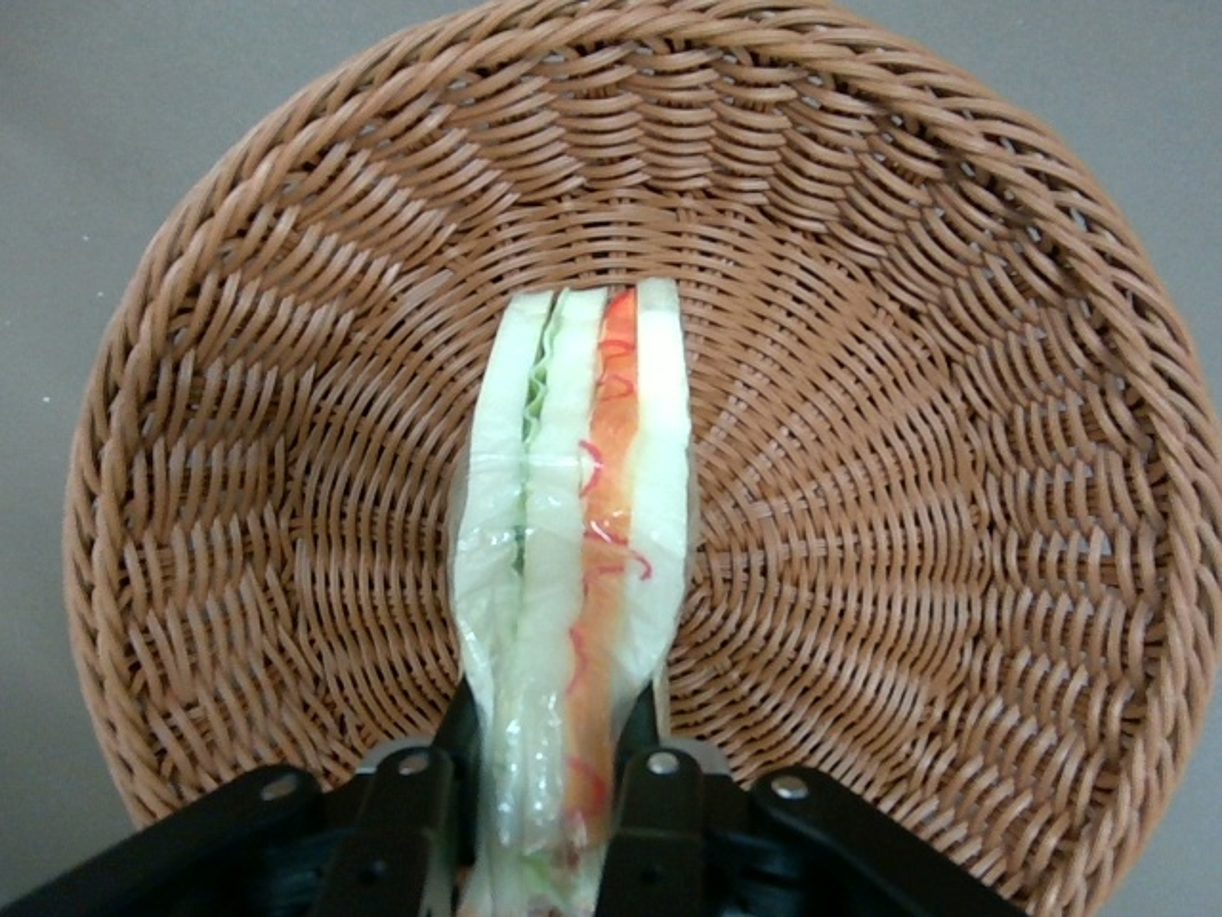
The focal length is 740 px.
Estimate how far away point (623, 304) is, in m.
0.181
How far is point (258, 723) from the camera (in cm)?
21.9
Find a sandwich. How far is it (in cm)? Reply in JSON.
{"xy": [571, 518], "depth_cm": 15.1}
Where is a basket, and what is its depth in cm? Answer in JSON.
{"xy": [915, 383], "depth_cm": 22.1}
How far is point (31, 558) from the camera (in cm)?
24.3
